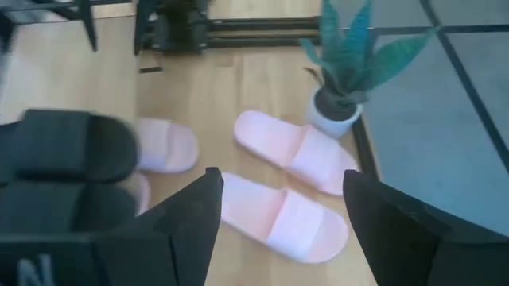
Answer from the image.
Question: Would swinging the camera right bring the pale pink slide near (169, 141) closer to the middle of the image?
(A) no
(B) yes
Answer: (A)

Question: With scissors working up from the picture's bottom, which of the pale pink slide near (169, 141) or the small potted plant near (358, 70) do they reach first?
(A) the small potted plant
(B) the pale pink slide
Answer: (B)

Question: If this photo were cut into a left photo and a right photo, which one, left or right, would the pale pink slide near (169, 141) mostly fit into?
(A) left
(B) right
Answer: (A)

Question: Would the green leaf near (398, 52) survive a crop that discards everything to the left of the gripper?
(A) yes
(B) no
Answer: (A)

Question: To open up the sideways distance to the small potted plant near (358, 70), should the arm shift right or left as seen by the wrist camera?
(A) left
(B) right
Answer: (A)

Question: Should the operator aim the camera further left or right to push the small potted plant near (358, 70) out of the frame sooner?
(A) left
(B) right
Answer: (A)

